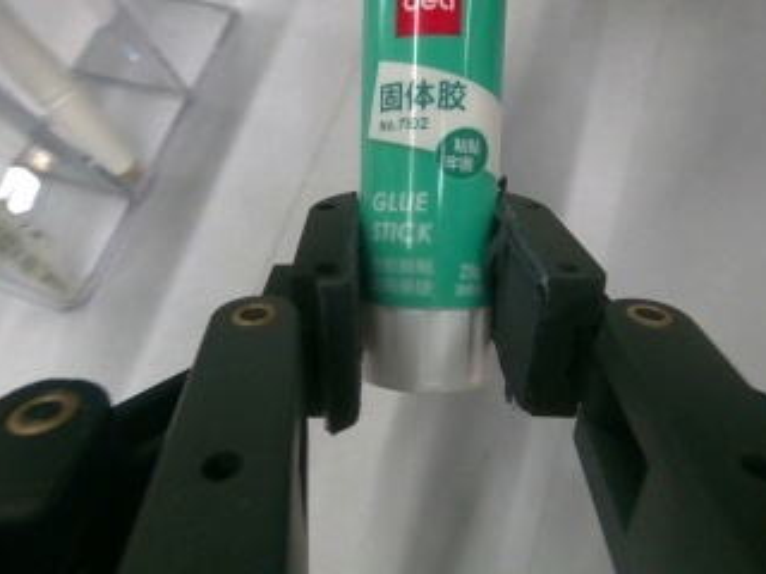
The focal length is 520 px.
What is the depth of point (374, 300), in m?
0.081
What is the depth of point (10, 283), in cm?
17.3
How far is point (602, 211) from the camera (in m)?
0.142
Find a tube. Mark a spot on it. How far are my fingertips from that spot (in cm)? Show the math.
Where the fingertips would meet: pixel (410, 264), depth ≈ 10.8 cm
Tube: pixel (432, 39), depth ≈ 7.5 cm
Ahead = object depth - fingertip depth = 7.5 - 10.8 = -3.3 cm
Right of the fingertips ≈ 0.2 cm
Down from the fingertips ≈ -3.1 cm
Distance = sqrt(ahead^2 + right^2 + down^2) = sqrt((-3.3)^2 + 0.2^2 + (-3.1)^2) = 4.5 cm
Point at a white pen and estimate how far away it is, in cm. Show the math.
Position in the image: (34, 65)
Opposite edges: (33, 96), (66, 68)
Size in the image = sqrt((66 - 33)^2 + (96 - 68)^2) = 43 px
Physical size ≈ 1.3 cm
Distance = focal length * physical size / size in the image = 520 * 1.3 / 43 = 15.7 cm
